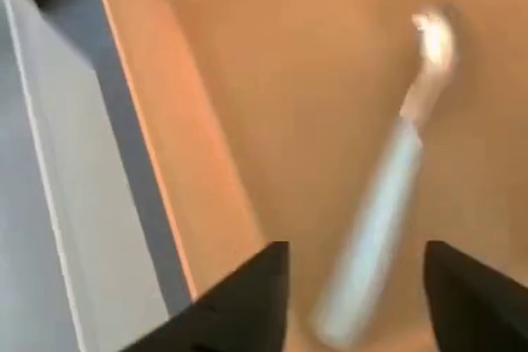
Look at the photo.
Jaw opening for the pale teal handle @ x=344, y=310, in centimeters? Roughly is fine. ~2cm.
